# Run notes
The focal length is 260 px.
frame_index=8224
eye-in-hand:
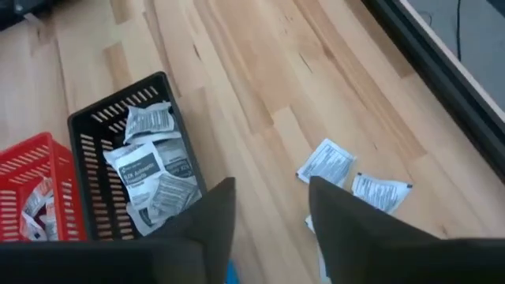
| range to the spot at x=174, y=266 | 4.1 centimeters. |
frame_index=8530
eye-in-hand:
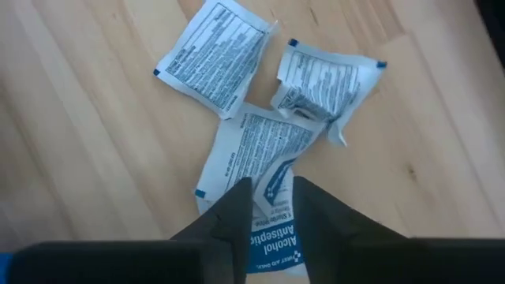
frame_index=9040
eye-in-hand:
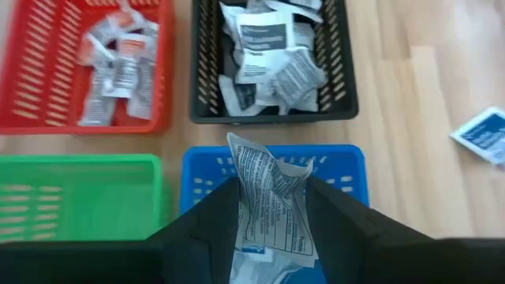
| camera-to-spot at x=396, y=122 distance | 21.9 centimeters. |
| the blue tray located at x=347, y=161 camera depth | 16.6 centimeters. |
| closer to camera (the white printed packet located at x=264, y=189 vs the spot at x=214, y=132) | The white printed packet located at x=264, y=189. |
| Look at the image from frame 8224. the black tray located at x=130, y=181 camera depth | 24.3 centimeters. |
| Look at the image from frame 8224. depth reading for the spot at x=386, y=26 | 27.7 centimeters. |
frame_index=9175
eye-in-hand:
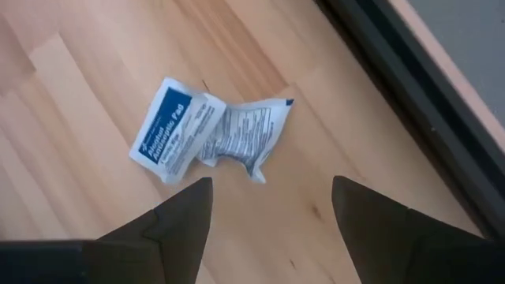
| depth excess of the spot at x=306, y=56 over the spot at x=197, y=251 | 5.2 centimeters. |
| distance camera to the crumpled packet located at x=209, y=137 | 13.2 centimeters. |
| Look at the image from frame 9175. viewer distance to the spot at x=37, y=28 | 14.9 centimeters. |
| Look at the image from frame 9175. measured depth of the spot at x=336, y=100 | 13.7 centimeters. |
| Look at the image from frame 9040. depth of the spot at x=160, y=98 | 17.2 centimeters. |
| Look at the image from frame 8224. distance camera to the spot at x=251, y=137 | 27.3 centimeters. |
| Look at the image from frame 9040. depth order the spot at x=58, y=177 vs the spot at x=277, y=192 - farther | The spot at x=58, y=177. |
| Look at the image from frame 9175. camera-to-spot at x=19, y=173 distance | 14.5 centimeters. |
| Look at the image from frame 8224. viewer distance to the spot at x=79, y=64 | 35.3 centimeters. |
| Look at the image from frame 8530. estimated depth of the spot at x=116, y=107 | 11.7 centimeters. |
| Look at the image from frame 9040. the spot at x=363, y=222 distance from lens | 6.7 centimeters. |
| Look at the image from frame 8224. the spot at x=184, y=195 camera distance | 23.6 centimeters. |
